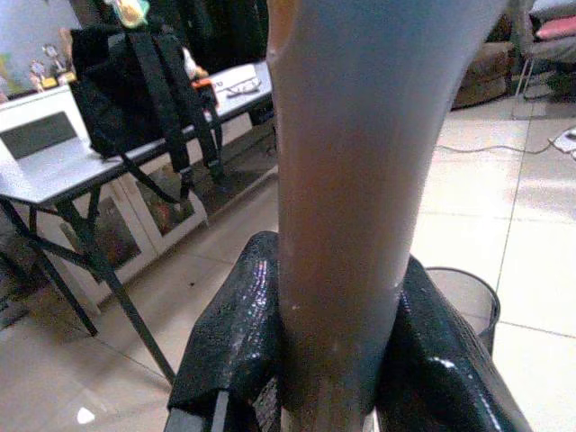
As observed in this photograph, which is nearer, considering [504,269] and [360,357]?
[360,357]

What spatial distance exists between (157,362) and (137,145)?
0.510 m

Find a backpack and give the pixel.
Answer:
[135,89]

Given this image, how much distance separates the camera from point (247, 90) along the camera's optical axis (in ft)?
3.686

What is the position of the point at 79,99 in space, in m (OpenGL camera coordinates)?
(-0.432, 0.240, -0.744)

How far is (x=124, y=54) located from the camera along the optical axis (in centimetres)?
68.9

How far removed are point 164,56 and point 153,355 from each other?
661 millimetres

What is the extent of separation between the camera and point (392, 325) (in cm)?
6.1

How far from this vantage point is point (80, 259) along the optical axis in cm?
79.6

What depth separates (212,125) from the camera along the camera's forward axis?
90.2 cm

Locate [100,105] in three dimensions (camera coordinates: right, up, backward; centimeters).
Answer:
(-39.0, 22.7, -74.6)

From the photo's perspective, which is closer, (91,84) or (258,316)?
(258,316)

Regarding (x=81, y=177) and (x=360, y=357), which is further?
(x=81, y=177)

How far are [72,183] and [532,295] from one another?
113.4cm

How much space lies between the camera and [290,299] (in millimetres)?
59

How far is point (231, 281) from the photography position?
0.069 metres

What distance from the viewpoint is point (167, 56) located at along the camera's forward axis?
728 millimetres
